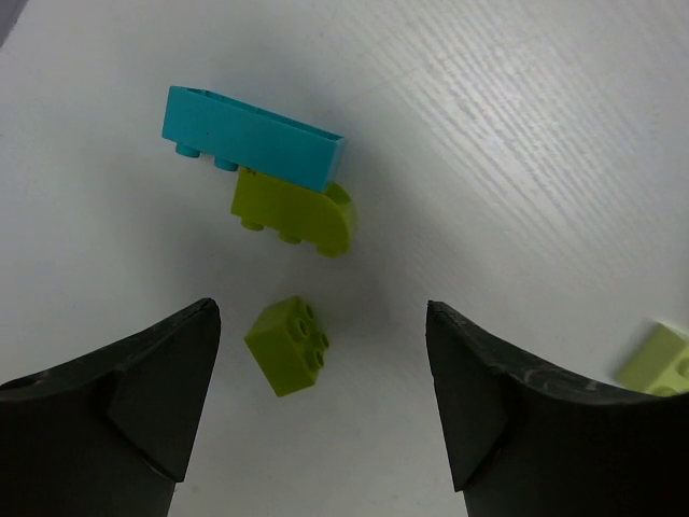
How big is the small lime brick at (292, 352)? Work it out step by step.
Actual size: about 4.1 cm
Endpoints: (268, 307), (311, 385)
Size in pixels = sqrt((311 - 268)^2 + (385 - 307)^2) = 89 px
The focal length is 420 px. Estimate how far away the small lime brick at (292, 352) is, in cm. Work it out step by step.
Distance from the camera = focal length * actual size / size in pixels = 420 * 4.1 / 89 = 19.3 cm
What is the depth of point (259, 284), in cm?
20.4
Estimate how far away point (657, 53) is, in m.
0.15
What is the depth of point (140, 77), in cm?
18.0
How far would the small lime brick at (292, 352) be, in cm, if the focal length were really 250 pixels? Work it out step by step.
Distance from the camera = focal length * actual size / size in pixels = 250 * 4.1 / 89 = 11.5 cm
